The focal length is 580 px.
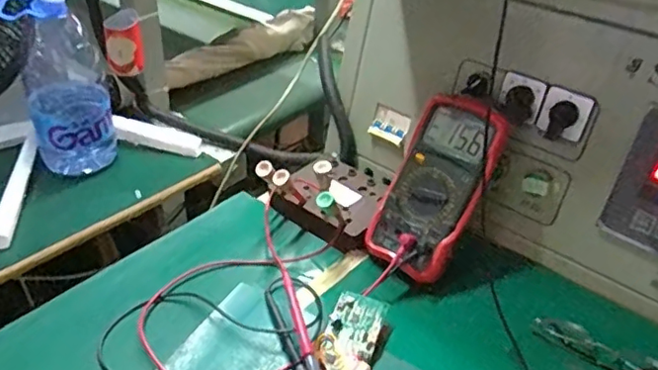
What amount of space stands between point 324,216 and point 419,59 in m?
0.226

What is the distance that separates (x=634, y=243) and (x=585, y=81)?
175mm

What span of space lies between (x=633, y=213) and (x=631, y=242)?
32 mm

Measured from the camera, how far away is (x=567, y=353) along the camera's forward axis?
563mm

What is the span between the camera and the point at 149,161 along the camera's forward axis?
0.850 metres

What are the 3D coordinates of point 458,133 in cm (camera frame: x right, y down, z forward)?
(14.1, -5.6, 62.6)

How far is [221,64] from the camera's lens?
3.576 feet

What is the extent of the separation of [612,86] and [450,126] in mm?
163

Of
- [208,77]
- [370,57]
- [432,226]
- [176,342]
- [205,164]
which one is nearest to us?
[176,342]

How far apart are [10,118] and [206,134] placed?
297 mm

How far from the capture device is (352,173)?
2.501 feet

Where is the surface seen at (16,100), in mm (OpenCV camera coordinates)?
(-477, -129, 878)

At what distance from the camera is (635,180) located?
22.93 inches

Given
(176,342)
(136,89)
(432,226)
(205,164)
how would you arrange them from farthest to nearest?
(136,89) → (205,164) → (432,226) → (176,342)

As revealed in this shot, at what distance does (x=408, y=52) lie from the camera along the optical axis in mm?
718

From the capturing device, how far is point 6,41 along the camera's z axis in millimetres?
871

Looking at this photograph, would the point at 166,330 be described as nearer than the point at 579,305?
Yes

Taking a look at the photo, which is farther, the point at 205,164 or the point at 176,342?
the point at 205,164

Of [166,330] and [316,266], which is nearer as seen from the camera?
[166,330]

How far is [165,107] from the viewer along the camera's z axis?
3.122 feet

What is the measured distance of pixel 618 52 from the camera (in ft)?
1.830

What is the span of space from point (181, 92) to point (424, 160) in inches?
22.53

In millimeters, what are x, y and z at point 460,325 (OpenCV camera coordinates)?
(134, 143, 585)
